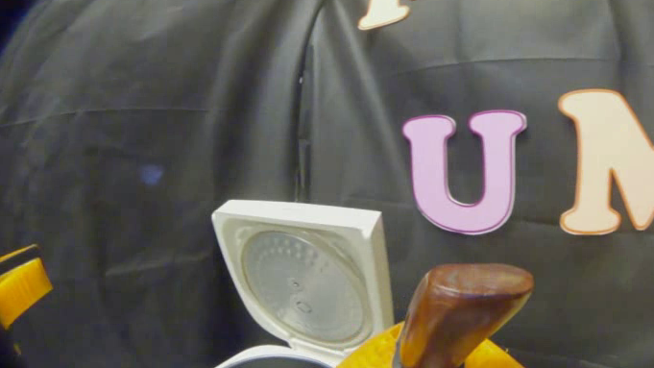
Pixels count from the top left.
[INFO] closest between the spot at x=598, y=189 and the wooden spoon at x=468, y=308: the wooden spoon at x=468, y=308
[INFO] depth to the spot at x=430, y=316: 0.069m
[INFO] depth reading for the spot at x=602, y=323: 0.349m
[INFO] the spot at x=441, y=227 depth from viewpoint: 0.608m
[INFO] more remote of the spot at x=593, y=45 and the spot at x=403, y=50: the spot at x=403, y=50
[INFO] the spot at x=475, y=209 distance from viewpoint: 0.549m
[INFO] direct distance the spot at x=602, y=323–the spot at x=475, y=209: 0.385m
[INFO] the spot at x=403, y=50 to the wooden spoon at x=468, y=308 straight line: 0.769m
